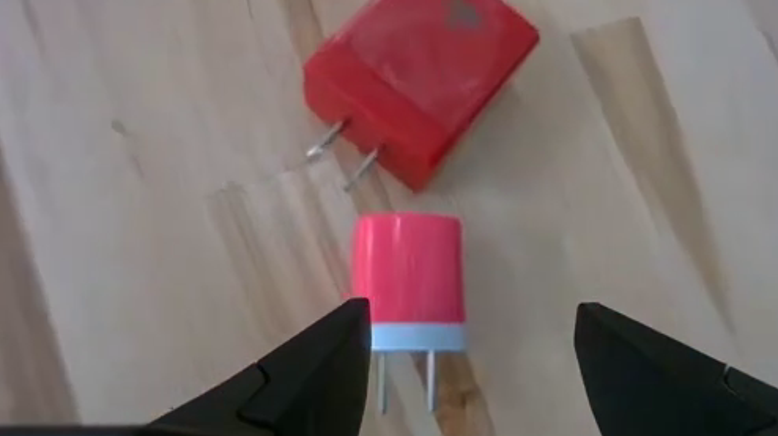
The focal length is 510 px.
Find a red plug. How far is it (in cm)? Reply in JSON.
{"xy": [413, 66], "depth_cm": 13.9}
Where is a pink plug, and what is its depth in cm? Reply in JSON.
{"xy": [405, 246], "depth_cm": 12.7}
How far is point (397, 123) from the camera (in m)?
0.136
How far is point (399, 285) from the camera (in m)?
0.124
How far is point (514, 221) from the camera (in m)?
0.165
